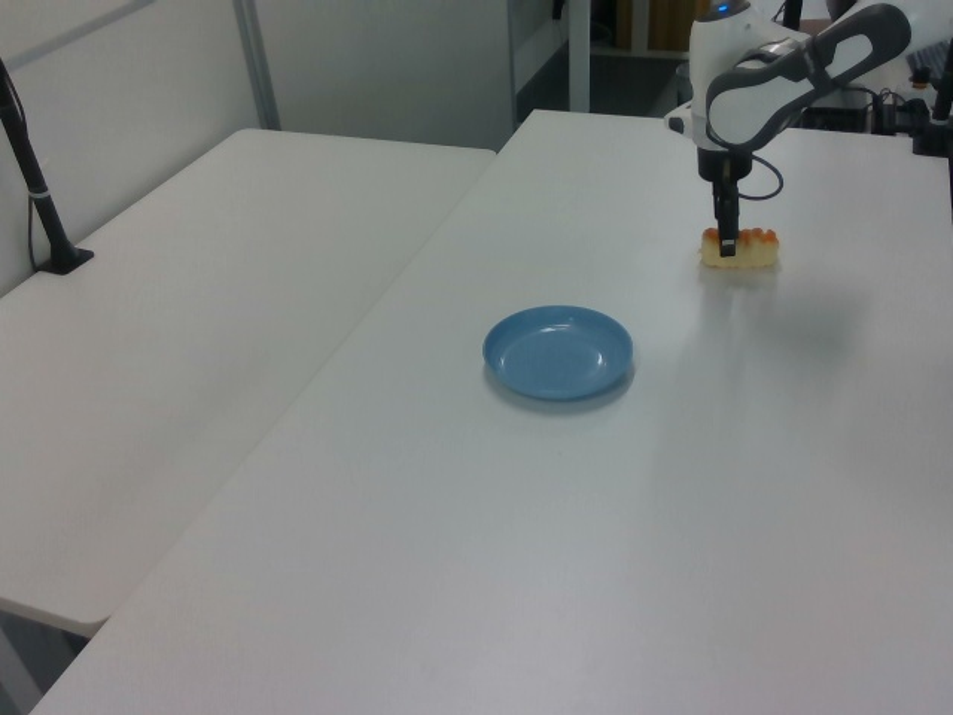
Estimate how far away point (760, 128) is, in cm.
107.3
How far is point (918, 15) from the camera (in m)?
0.926
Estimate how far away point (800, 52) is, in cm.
100.1
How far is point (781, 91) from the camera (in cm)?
103.3
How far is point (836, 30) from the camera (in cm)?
96.8
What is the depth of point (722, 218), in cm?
127.1
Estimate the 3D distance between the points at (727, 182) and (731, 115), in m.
0.202
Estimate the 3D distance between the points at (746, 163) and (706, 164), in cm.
5.4
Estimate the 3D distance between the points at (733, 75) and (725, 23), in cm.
9.9
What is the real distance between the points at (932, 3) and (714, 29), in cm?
27.8
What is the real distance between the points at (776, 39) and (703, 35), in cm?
8.9
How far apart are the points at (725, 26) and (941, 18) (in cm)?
27.1
